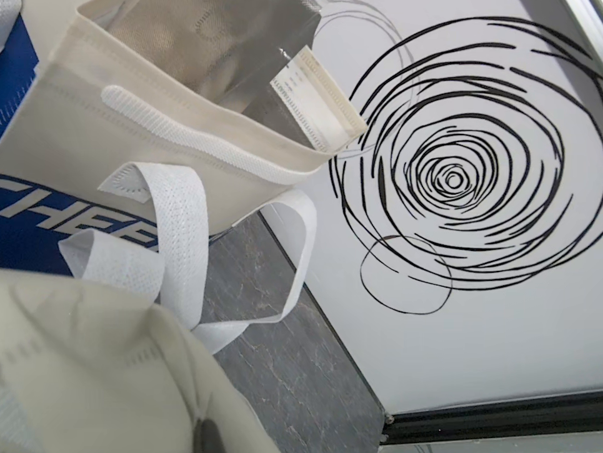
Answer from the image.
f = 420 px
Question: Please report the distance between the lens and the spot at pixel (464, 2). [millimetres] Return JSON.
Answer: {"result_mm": 515}

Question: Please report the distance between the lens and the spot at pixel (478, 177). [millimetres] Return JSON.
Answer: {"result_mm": 589}

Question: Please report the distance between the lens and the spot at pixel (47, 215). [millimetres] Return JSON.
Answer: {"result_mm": 177}

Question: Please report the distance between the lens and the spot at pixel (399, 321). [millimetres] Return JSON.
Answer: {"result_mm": 700}

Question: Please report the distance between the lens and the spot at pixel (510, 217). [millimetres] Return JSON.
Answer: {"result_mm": 599}

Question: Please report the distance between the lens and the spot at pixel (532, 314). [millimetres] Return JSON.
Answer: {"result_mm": 641}

